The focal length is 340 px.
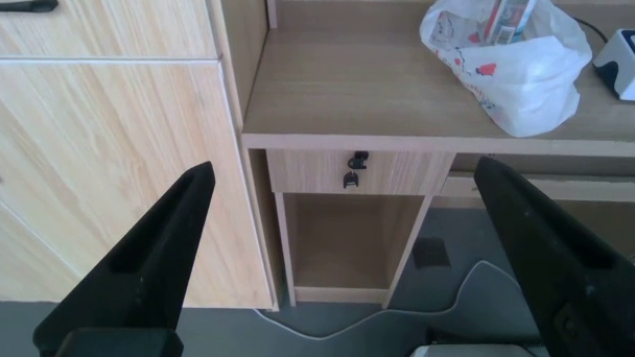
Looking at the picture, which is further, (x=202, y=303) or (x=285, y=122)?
(x=202, y=303)

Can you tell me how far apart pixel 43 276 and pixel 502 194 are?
3.737ft

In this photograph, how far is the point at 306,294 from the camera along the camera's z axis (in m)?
0.998

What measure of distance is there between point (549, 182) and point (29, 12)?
733 millimetres

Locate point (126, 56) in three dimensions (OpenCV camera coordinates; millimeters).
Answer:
(-223, -142, 397)

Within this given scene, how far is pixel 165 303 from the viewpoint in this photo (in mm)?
88

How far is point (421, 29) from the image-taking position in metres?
0.592

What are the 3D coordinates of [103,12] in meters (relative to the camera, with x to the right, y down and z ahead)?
(-0.225, -0.176, 0.358)

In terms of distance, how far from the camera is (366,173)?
55.1 cm

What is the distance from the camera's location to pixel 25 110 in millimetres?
461

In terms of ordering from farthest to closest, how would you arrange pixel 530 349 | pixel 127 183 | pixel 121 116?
pixel 530 349
pixel 127 183
pixel 121 116

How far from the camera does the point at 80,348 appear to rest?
0.206ft

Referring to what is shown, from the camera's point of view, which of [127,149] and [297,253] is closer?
[127,149]

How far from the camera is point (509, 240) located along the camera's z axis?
0.109m

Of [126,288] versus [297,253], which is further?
[297,253]

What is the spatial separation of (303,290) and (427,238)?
473 mm

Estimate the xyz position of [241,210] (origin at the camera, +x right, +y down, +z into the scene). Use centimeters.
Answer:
(-13.7, 5.8, 61.6)

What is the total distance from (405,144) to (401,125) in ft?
0.095

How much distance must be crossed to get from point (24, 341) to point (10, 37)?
3.494ft

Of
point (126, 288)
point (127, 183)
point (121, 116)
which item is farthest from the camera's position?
point (127, 183)

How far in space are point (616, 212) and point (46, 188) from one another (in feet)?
4.100

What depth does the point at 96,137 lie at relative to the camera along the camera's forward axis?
49.4 centimetres

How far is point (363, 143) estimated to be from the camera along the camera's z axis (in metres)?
0.485
